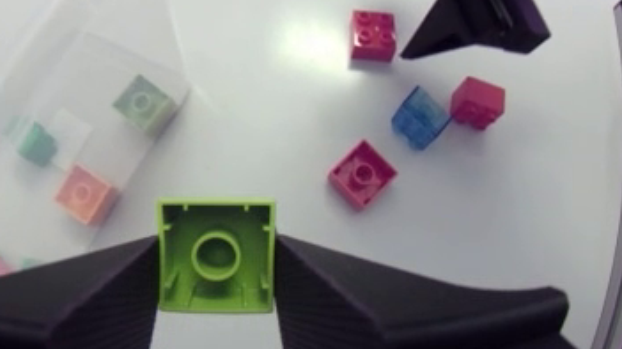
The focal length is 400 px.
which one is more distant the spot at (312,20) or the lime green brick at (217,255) spot at (312,20)
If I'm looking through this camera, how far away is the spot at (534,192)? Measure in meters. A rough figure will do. 0.28
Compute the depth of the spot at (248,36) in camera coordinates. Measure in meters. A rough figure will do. 0.29
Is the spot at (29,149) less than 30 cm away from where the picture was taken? Yes.
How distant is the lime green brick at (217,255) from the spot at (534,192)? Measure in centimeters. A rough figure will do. 26
